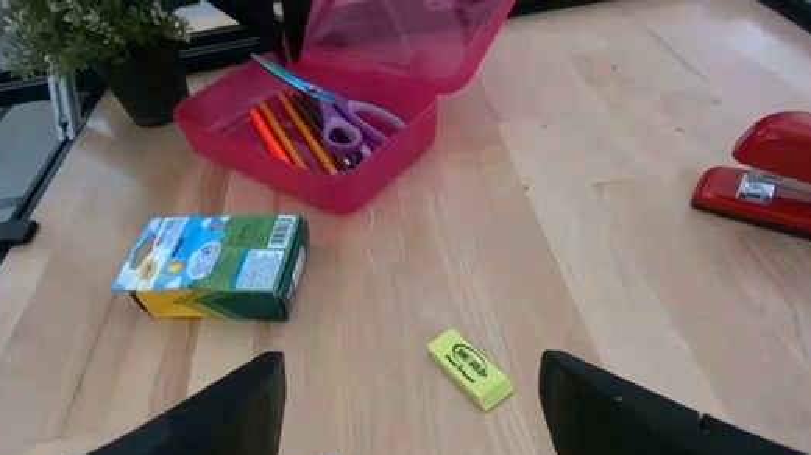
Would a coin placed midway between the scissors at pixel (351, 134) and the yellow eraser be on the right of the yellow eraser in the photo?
no
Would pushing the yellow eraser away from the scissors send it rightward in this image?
yes
